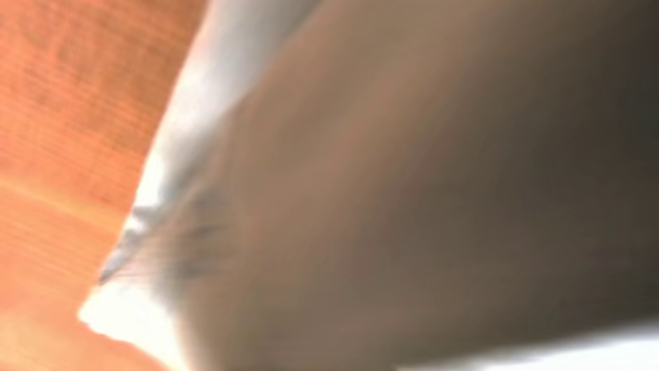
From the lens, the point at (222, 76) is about 7.1 cm away.
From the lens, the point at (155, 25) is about 6.8 cm away.
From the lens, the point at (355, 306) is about 9.8 cm away.
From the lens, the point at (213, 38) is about 6.7 cm away.
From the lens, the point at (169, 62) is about 7.2 cm away.
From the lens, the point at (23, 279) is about 15.3 cm away.
